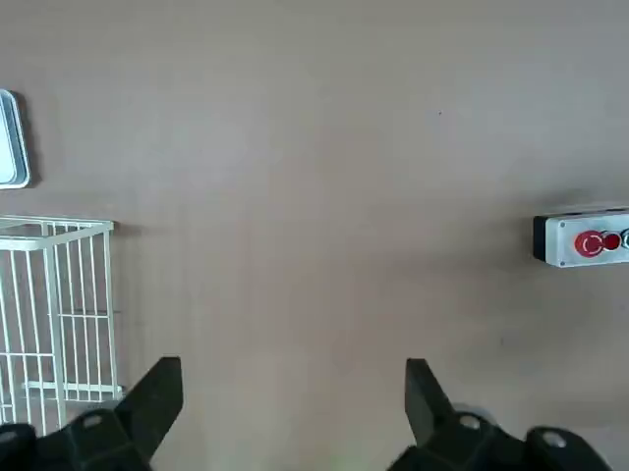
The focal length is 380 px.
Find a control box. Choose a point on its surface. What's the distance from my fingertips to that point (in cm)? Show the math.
Where the fingertips would meet: pixel (296, 364), depth ≈ 15.6 cm
Control box: pixel (593, 237), depth ≈ 53.1 cm
Ahead = object depth - fingertip depth = 53.1 - 15.6 = 37.5 cm
Right of the fingertips ≈ 39.8 cm
Down from the fingertips ≈ -5.5 cm
Total distance = sqrt(ahead^2 + right^2 + down^2) = sqrt(37.5^2 + 39.8^2 + (-5.5)^2) = 55.0 cm
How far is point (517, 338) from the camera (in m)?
0.642
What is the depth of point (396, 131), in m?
0.585
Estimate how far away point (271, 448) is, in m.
0.686
